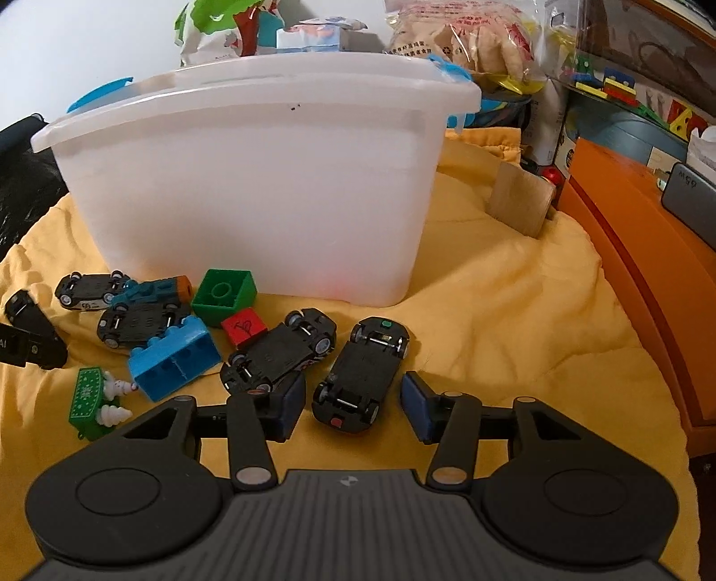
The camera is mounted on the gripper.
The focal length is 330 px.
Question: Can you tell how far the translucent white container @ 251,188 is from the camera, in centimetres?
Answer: 15.6 cm.

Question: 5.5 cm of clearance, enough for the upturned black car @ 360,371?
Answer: Yes.

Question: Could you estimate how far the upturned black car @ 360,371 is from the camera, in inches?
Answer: 6.2 in.

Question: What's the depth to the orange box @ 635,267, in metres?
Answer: 0.187 m.

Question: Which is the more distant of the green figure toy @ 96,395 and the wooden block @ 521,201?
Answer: The wooden block.

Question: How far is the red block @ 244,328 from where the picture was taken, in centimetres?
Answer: 17.4 cm.

